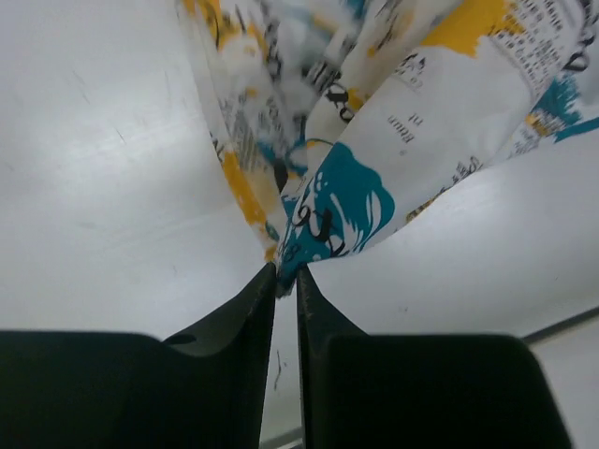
**Depth to the spot at (353, 13), please.**
That's 23.2 cm.

**camera to the fabric at (356, 178) distance pls**
About 15.9 cm from the camera.

**camera to the spot at (585, 160) distance pls**
Looks like 32.1 cm.

